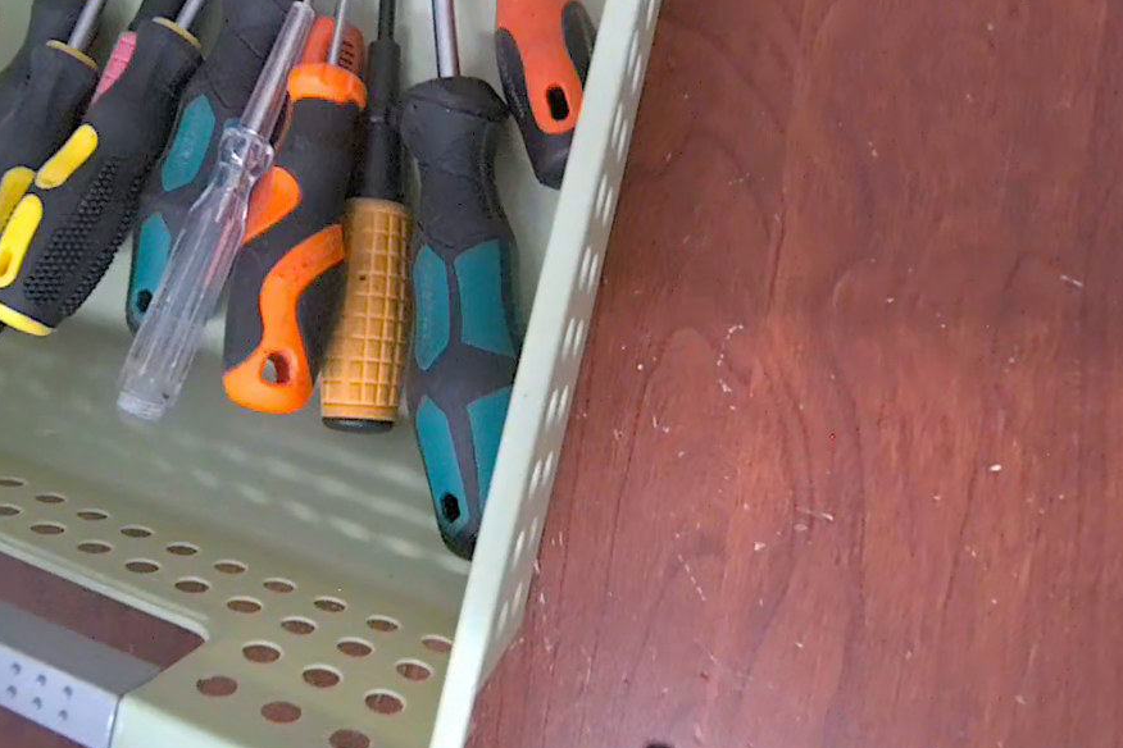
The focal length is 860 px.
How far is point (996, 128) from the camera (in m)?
0.20
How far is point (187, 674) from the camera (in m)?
0.17
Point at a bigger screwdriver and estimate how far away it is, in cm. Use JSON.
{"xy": [31, 104], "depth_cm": 23.7}
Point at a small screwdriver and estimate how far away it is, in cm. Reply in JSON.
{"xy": [245, 151], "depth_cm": 22.4}
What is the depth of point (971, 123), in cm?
20.1
